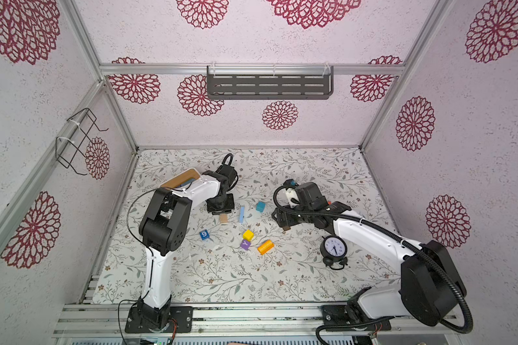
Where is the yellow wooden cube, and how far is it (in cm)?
(248, 235), 91.6 cm
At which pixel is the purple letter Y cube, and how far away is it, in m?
(245, 244), 0.903 m
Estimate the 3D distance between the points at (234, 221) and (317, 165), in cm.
49.9
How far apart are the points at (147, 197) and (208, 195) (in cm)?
47.9
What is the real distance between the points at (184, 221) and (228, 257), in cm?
39.2
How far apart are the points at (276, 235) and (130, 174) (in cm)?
73.0
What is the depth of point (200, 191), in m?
0.64
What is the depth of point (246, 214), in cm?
99.8
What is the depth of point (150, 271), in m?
0.60
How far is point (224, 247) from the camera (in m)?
0.91
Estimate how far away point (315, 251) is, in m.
0.90
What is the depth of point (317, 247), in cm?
90.6
